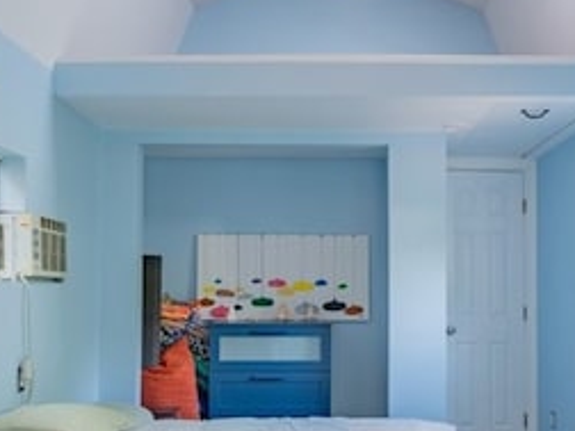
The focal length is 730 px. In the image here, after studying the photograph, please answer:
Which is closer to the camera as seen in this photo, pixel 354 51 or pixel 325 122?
pixel 325 122

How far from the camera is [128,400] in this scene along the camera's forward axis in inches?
174

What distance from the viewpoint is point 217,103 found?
3841mm

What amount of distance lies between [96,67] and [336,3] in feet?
7.33

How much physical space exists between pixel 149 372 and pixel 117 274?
0.71m

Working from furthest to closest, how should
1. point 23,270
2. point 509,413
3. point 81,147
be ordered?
point 509,413 → point 81,147 → point 23,270

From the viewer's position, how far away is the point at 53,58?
12.2 feet

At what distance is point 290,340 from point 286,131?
1.45 meters

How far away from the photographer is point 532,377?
16.5 ft

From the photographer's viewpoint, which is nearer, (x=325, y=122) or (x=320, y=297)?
(x=325, y=122)

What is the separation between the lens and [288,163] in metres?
5.36

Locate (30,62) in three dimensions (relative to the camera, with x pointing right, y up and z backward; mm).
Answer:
(-1158, 681, -3465)

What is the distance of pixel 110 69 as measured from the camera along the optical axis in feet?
12.4

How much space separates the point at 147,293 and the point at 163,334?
0.41 meters

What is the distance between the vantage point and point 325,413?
472cm

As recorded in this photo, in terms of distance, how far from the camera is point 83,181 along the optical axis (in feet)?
13.8

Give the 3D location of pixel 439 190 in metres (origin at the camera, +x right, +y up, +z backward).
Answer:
(0.95, 0.15, -4.50)

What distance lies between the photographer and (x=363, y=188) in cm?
534

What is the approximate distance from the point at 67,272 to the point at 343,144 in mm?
1808

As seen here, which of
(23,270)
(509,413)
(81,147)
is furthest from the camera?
(509,413)

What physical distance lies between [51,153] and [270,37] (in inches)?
89.0

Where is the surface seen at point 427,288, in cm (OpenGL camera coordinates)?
(87, -46, -442)
